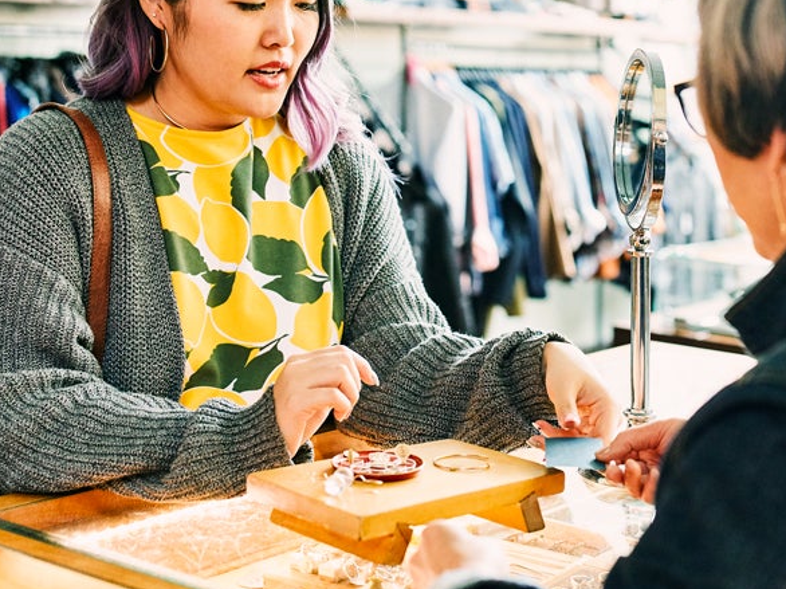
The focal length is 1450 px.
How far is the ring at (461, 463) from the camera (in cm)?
143.1
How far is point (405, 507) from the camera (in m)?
1.346
